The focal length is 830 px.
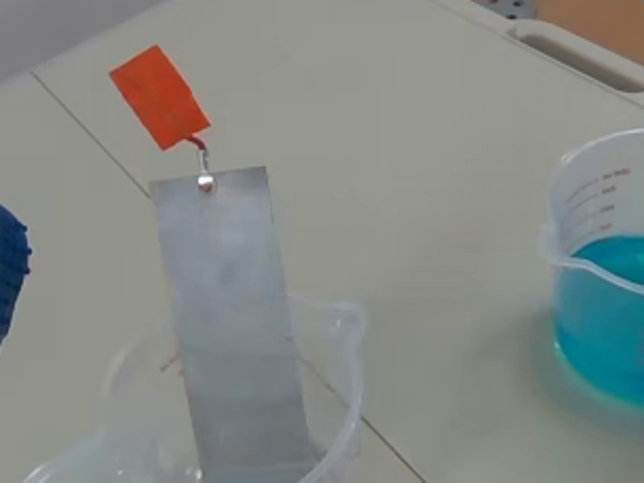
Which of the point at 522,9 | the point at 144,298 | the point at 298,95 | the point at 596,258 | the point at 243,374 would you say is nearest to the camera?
the point at 243,374

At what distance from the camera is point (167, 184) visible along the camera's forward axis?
30.5 centimetres

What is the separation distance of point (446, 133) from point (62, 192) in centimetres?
23.9

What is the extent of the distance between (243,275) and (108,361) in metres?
0.14

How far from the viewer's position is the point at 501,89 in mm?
529

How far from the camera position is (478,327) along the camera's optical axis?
1.328ft

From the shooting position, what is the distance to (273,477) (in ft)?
1.09

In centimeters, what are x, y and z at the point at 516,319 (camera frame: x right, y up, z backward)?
(9.2, -3.7, -40.6)

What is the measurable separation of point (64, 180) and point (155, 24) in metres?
0.17

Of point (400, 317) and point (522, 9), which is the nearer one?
point (400, 317)

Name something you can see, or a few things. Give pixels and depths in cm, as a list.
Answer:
- plate (241,342): 31.6 cm

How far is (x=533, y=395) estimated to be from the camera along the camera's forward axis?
376 millimetres

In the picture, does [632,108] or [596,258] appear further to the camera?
[632,108]

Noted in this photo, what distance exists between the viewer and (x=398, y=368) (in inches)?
15.48

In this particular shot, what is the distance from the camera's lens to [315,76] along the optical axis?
55.9cm

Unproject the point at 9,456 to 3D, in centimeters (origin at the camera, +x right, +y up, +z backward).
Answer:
(-14.6, -10.1, -38.2)

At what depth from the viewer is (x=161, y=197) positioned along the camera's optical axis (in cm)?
30.6

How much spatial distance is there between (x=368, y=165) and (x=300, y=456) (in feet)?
0.69
